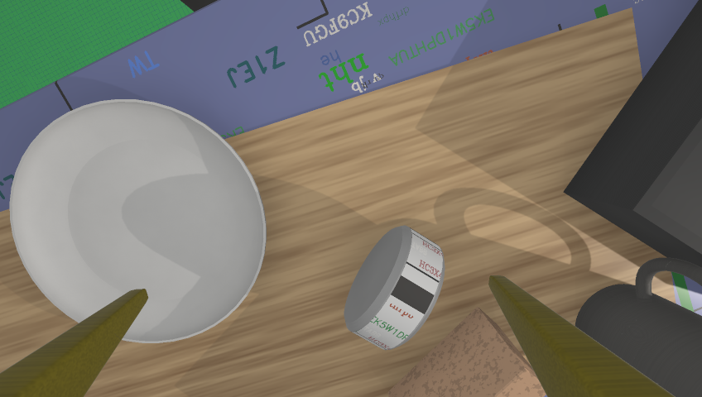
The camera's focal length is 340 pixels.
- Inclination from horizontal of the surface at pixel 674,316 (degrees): 89
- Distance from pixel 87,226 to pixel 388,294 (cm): 25
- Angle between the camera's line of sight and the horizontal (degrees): 80
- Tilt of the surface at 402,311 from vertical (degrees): 88
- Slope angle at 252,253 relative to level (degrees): 26
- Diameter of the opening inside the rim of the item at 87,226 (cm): 19
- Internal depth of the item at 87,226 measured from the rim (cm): 2
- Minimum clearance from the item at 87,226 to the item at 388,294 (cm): 7
